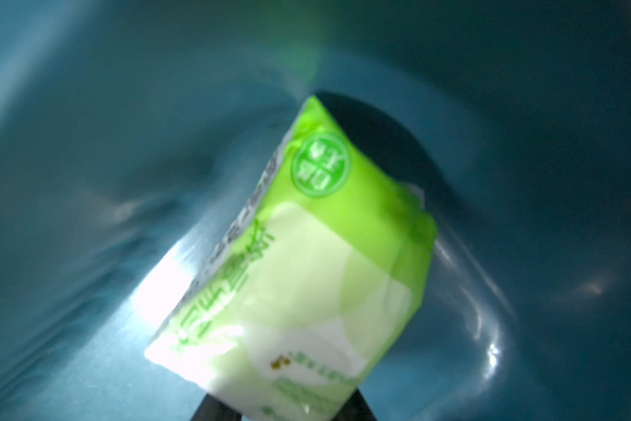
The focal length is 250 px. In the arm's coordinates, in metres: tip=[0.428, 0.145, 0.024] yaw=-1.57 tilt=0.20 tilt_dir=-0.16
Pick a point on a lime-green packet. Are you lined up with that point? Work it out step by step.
Lime-green packet: at (243, 331)
Going straight down, the gripper lands at: (280, 348)
Offset right in the image ≈ -0.011 m
Offset up in the image ≈ 0.033 m
Image right, in the arm's axes = (cos(yaw), sin(yaw)) = (cos(-1.57), sin(-1.57)) = (0.001, -1.000)
Image up, in the arm's axes = (-sin(yaw), cos(yaw)) = (1.000, 0.001)
Move = offset right × image right + offset up × image up = -0.011 × (0.001, -1.000) + 0.033 × (1.000, 0.001) = (0.033, 0.011) m
Target = tip + move = (0.428, 0.145) + (0.033, 0.011) = (0.461, 0.156) m
Distance to move = √(0.033² + 0.011²) = 0.035 m
Lined up (within 0.02 m)? 0.035 ≥ 0.02, so no
